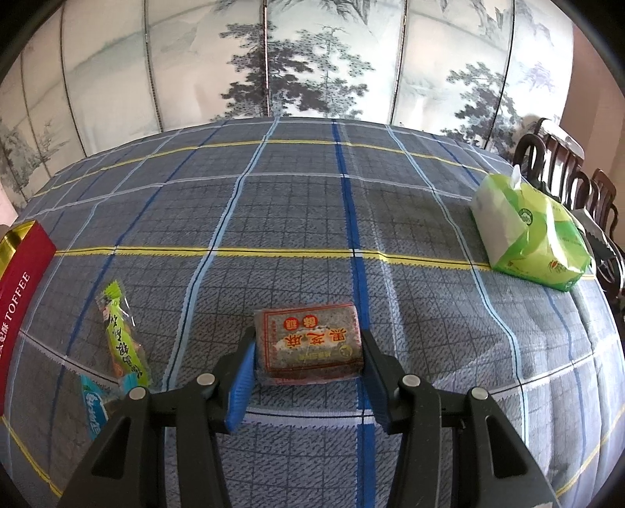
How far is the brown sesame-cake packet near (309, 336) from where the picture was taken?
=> Roughly 10.4 centimeters from the viewpoint.
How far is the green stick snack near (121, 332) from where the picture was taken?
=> Roughly 10.7 centimeters from the viewpoint.
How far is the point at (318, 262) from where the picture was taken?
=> Roughly 16.2 centimeters from the viewpoint.
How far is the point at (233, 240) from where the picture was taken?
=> Roughly 17.5 centimeters from the viewpoint.
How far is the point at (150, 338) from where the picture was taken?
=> Roughly 12.1 centimeters from the viewpoint.
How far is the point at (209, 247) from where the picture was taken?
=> Roughly 17.0 centimeters from the viewpoint.
